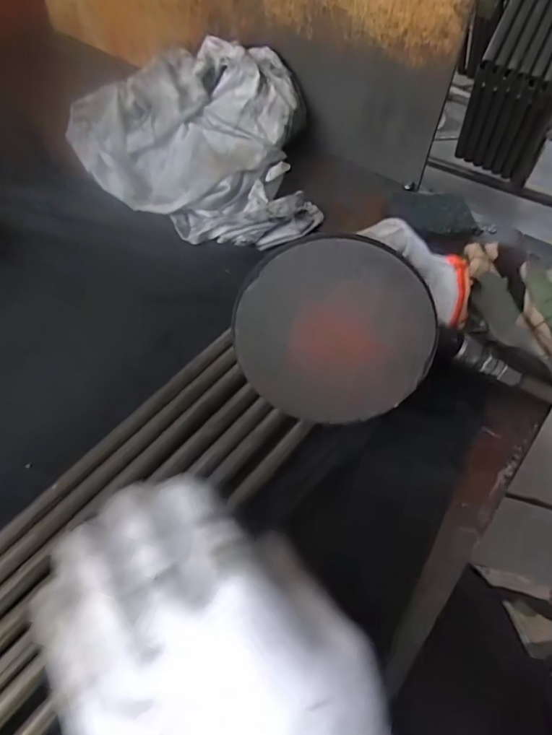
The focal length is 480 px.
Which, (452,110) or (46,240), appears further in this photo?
(452,110)

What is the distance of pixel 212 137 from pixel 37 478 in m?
0.370

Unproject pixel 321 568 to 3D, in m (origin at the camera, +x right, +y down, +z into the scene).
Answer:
(0.027, 0.119, 0.287)

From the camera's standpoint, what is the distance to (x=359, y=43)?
19.52 inches

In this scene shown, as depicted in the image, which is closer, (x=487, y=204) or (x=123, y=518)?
(x=123, y=518)

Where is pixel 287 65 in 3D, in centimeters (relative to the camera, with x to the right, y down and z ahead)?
(1.3, -34.9, 55.8)

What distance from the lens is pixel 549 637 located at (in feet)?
1.116

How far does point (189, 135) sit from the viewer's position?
508 millimetres

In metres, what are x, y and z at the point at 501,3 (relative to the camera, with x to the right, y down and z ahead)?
(0.643, -1.037, 1.376)

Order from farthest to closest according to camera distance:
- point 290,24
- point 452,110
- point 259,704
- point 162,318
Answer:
1. point 452,110
2. point 290,24
3. point 162,318
4. point 259,704

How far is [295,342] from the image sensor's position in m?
0.295

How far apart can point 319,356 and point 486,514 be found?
15.7cm

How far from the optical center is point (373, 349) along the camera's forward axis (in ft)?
0.957

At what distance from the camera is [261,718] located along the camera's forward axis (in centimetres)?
16.8

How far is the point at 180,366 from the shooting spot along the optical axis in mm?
381

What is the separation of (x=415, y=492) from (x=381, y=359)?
0.099 metres

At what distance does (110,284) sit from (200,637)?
1.075ft

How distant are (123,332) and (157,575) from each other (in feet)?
0.790

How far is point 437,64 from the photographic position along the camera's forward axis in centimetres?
46.5

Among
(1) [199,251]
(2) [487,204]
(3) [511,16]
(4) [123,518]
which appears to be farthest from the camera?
(2) [487,204]

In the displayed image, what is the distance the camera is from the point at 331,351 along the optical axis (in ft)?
0.970

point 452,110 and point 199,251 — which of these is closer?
point 199,251

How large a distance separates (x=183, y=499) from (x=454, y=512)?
0.190 metres
